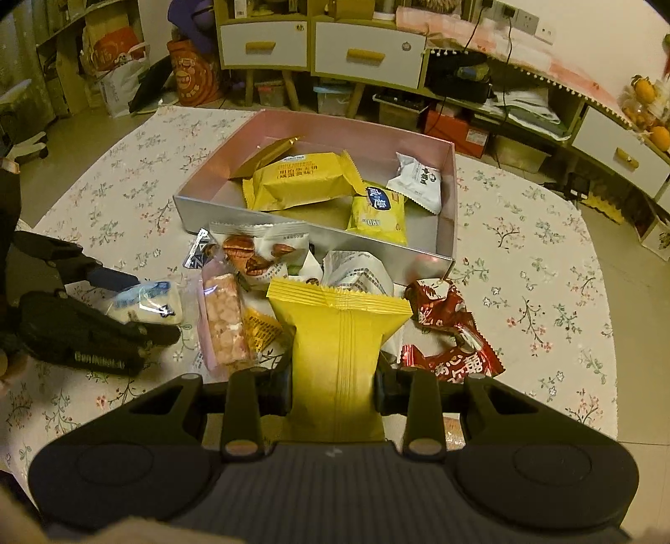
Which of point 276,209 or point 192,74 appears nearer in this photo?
point 276,209

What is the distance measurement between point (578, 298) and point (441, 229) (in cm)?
18.1

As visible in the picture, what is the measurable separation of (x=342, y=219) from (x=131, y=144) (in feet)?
1.367

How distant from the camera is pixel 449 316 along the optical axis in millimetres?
218

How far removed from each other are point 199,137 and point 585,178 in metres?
1.100

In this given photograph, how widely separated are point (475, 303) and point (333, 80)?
1047 mm

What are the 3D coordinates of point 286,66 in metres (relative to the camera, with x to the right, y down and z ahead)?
(-0.168, -0.798, 0.931)

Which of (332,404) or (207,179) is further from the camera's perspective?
(207,179)

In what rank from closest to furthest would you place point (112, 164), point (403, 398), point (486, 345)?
point (403, 398), point (486, 345), point (112, 164)

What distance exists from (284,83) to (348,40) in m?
0.346

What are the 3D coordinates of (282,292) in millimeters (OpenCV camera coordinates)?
(-23, 4, 142)

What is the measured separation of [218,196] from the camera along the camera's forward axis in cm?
32.2

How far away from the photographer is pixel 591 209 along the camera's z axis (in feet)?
2.919

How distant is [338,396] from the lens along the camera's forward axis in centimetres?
11.0

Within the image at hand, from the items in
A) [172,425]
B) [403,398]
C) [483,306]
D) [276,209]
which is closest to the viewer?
[172,425]

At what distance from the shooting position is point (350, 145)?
14.82 inches

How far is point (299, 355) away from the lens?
118mm

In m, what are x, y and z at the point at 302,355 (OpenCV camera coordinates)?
(-0.012, 0.027, 0.118)

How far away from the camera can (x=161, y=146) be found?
1.330ft

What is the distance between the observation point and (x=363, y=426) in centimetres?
10.5

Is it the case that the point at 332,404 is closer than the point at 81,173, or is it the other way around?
the point at 332,404

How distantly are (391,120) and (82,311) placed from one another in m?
1.144

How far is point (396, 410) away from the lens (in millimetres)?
97
